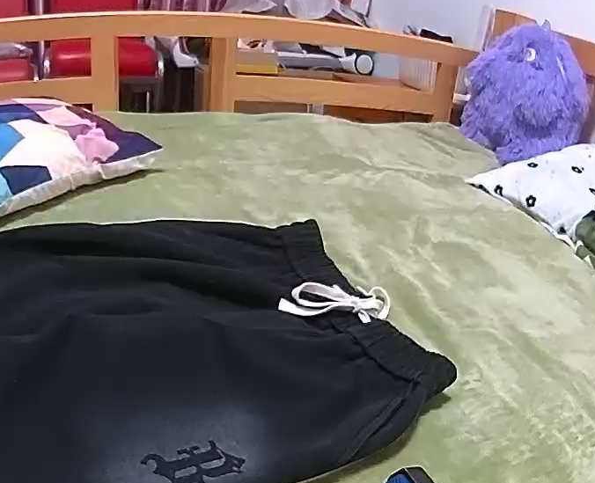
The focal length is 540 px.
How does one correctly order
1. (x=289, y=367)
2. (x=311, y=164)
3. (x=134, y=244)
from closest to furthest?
(x=289, y=367), (x=134, y=244), (x=311, y=164)

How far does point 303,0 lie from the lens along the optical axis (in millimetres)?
2080

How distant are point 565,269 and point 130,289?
0.71 m

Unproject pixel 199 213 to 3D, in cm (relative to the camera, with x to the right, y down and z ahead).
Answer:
(-14.3, -4.2, 79.0)

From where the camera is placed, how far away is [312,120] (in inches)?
51.12

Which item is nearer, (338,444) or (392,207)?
(338,444)

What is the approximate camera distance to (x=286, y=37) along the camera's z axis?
1.24m

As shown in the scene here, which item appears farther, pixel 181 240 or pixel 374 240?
pixel 374 240

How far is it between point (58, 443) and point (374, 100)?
1258 mm

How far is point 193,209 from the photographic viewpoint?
80.0 centimetres

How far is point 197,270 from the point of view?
576 mm

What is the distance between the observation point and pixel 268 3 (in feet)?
6.86

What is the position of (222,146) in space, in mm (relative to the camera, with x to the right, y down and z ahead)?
(-143, -189, 1063)

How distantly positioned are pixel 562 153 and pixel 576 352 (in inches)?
28.21

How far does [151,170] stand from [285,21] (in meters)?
0.54

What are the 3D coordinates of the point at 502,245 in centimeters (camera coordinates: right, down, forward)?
(35.1, -0.2, 88.2)

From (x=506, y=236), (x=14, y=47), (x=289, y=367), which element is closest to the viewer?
(x=289, y=367)

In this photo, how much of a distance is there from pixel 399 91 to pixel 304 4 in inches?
34.04

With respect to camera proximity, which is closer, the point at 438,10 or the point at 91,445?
the point at 91,445

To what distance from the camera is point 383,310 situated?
61.8cm

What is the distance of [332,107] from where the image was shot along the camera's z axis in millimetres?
1384

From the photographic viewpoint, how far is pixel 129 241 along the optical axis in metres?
0.61

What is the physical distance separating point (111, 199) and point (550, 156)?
3.207ft
